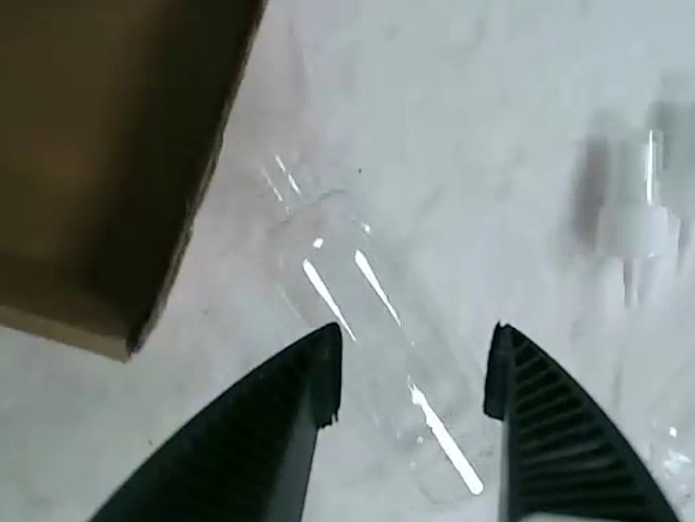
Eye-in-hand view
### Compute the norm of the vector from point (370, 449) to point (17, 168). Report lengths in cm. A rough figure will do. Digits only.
14

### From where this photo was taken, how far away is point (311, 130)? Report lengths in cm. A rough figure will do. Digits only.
20

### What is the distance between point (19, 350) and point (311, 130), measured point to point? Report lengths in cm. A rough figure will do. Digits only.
11

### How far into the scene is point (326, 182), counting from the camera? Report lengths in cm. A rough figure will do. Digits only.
20

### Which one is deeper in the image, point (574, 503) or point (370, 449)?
point (370, 449)

